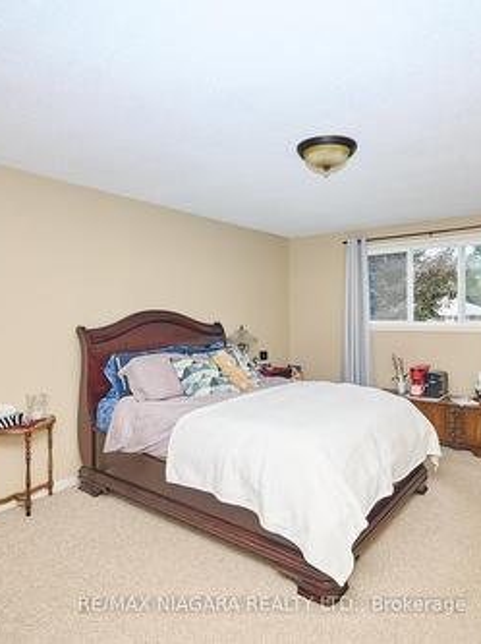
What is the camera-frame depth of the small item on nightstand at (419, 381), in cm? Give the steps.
Edge pixels: (421, 363), (415, 396)
Physical size across the view ≈ 35.3 cm
Apparent size = √((421 − 415)² + (396 − 363)²) = 34 px
Focal length ≈ 420 px
Distance = focal length × physical size / apparent size = 420 × 35.3 / 34 = 436.1 cm
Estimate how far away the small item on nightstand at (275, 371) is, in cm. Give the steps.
Edge pixels: (259, 369), (291, 371)
Physical size across the view ≈ 37.9 cm
Apparent size = √((291 − 259)² + (371 − 369)²) = 32 px
Distance = focal length × physical size / apparent size = 420 × 37.9 / 32 = 497.4 cm
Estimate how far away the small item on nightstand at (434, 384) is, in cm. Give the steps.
Edge pixels: (436, 369), (436, 398)
Physical size across the view ≈ 30.5 cm
Apparent size = 398 − 369 = 29 px
Distance = focal length × physical size / apparent size = 420 × 30.5 / 29 = 441.7 cm
